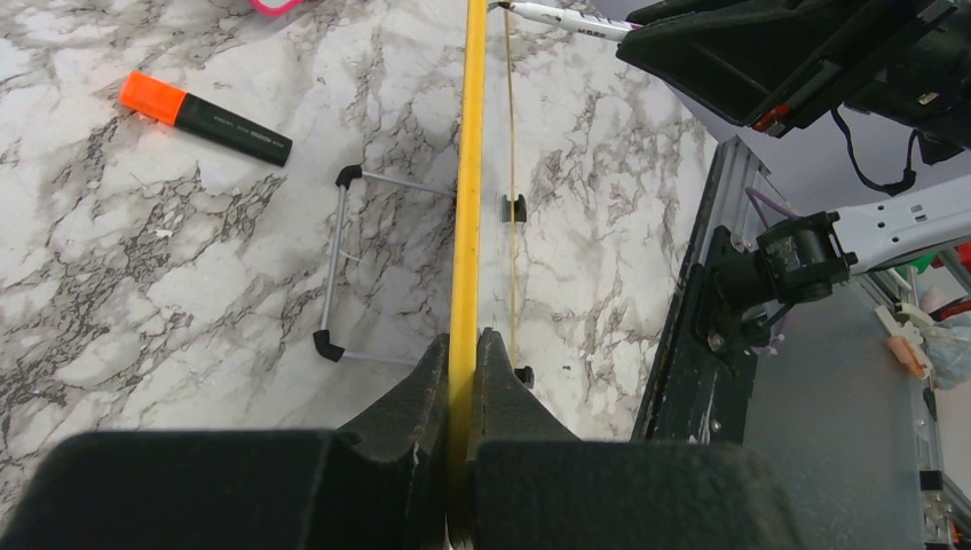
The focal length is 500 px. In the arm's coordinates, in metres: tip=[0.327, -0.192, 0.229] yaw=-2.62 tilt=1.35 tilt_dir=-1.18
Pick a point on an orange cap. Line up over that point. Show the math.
Orange cap: pixel (150, 96)
Spot straight below the gripper: (311, 435)
Gap right in the picture: about -0.138 m
Gap up in the picture: about 0.202 m
Picture right, in the arm's axes = (cos(yaw), sin(yaw)) = (cos(-2.62), sin(-2.62)) = (-0.867, -0.498)
Picture up, in the arm's axes = (-sin(yaw), cos(yaw)) = (0.498, -0.867)
Move = gap right * picture right + gap up * picture up = -0.138 * (-0.867, -0.498) + 0.202 * (0.498, -0.867) = (0.220, -0.106) m
Target = tip + move = (0.327, -0.192) + (0.220, -0.106) = (0.547, -0.298) m
Length of the move = sqrt(0.220^2 + (-0.106)^2) = 0.244 m
Lined up before the move (within 0.02 m)? 0.244 >= 0.02, so no
